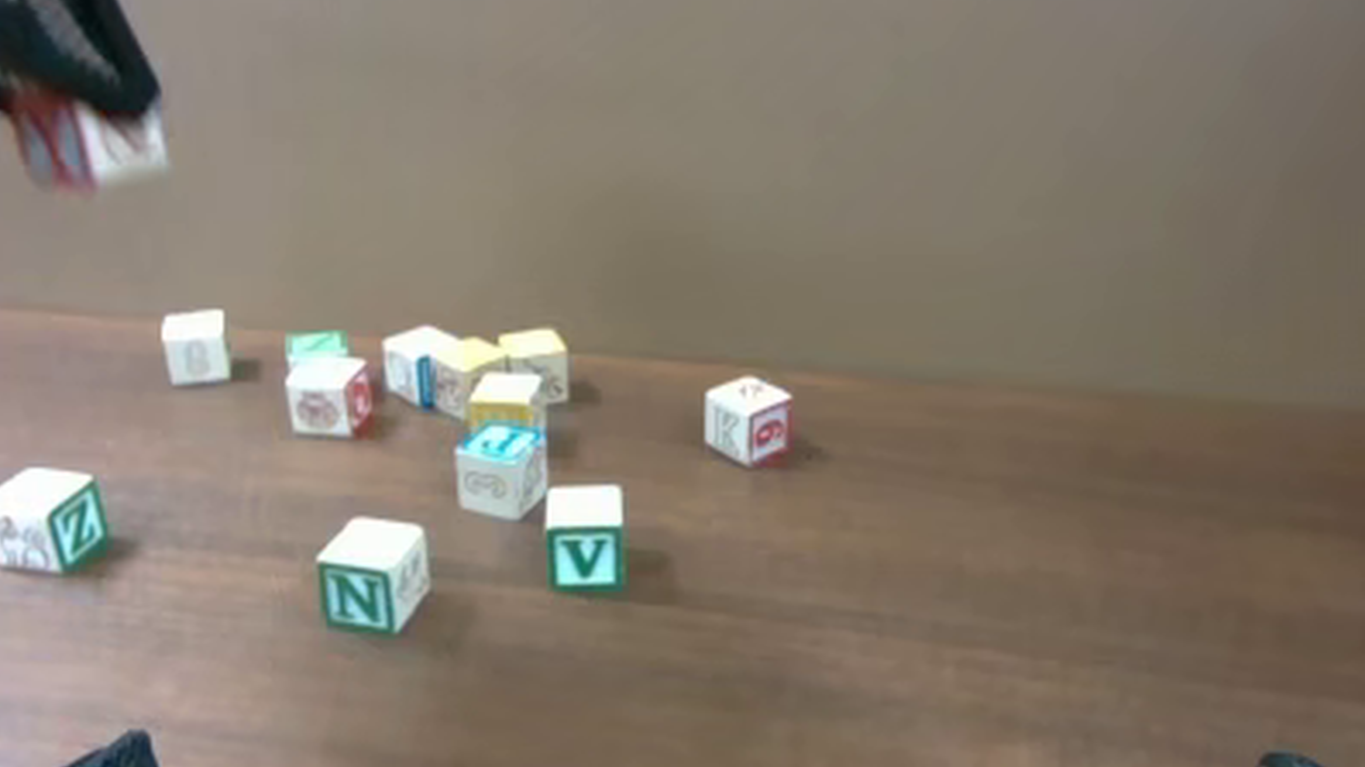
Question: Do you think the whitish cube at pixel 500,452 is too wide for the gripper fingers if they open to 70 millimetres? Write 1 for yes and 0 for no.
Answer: 0

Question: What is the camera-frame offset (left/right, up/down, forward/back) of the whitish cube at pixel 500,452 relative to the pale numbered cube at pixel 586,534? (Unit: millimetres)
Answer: 42 millimetres left, 29 millimetres up, 50 millimetres forward.

